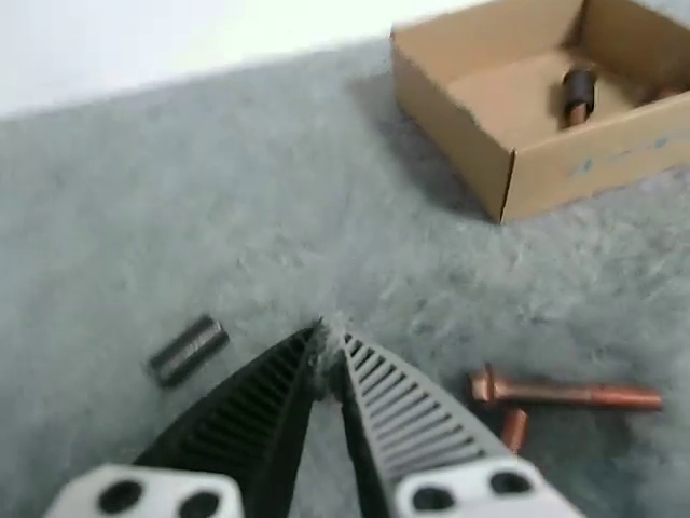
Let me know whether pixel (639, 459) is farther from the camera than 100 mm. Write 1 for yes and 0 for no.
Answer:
1
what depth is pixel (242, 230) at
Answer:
Around 287 mm.
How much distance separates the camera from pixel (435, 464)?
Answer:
Estimated at 83 mm.
